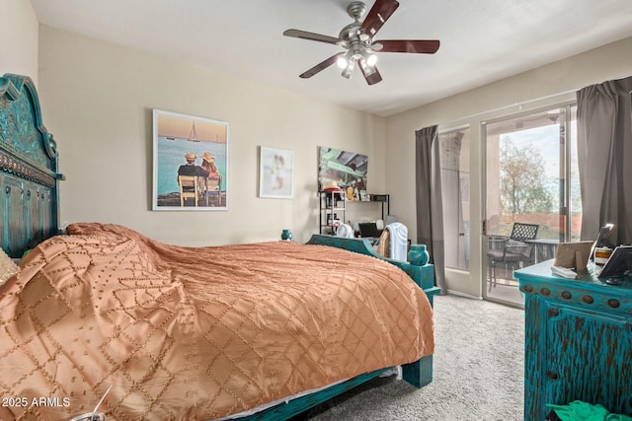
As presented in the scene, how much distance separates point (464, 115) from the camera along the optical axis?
403cm

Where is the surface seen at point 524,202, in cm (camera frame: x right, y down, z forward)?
(249, -9, 359)

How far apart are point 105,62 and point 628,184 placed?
492 cm

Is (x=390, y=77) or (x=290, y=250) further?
(x=390, y=77)

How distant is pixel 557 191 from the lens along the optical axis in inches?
130

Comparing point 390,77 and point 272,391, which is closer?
point 272,391

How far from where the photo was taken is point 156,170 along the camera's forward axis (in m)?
3.08

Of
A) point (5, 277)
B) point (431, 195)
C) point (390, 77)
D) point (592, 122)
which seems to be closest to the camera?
point (5, 277)

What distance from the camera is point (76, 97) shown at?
2.72 m

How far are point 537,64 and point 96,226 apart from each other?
4.44 metres

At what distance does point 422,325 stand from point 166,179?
276cm

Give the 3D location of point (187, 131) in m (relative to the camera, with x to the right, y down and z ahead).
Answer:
(-1.39, -0.85, 3.25)

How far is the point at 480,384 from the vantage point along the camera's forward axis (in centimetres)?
197

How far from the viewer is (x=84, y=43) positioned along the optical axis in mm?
2748

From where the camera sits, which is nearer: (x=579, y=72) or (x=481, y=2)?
(x=481, y=2)

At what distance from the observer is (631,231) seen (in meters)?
2.68

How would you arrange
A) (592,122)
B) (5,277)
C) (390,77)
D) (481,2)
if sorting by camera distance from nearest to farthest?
(5,277)
(481,2)
(592,122)
(390,77)

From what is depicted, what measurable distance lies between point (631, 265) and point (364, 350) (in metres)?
1.08

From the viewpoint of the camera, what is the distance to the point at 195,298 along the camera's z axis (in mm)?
1181

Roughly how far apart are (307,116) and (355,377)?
3482 millimetres

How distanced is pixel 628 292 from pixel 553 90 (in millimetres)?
3150

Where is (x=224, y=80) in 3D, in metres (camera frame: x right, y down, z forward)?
(-1.07, -1.52, 3.53)

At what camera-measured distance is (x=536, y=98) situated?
337cm
